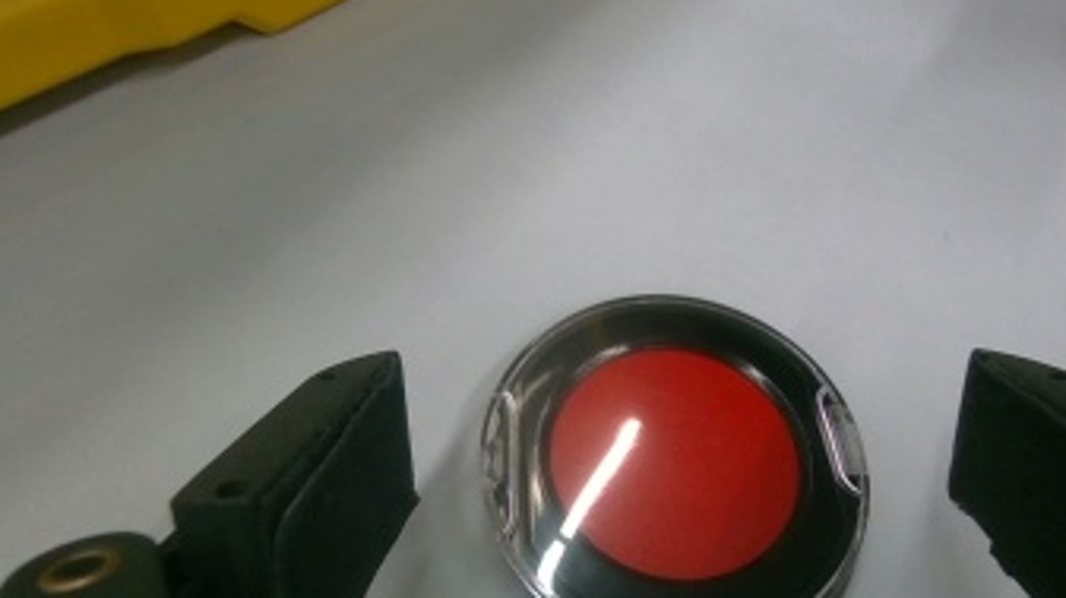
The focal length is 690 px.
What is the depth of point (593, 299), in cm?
13.7
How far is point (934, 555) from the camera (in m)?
0.12
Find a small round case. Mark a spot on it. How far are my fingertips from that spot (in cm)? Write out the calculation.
Where the fingertips would meet: at (669, 390), depth ≈ 11.4 cm
Small round case: at (675, 476), depth ≈ 11.1 cm
Forward = object depth − fingertip depth = 11.1 − 11.4 = -0.3 cm
Right of the fingertips ≈ 0.1 cm
Down from the fingertips ≈ 1.4 cm
Distance = √(forward² + right² + down²) = √((-0.3)² + 0.1² + 1.4²) = 1.4 cm
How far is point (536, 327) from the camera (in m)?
0.13
